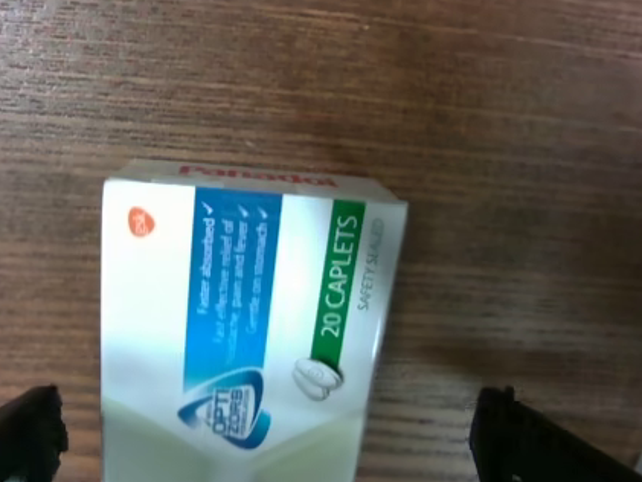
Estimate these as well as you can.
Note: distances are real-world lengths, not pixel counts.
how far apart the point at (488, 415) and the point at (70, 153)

About 9.4 centimeters

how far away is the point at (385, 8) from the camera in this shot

About 9.8 centimeters

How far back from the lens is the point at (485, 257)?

About 11.8 centimeters

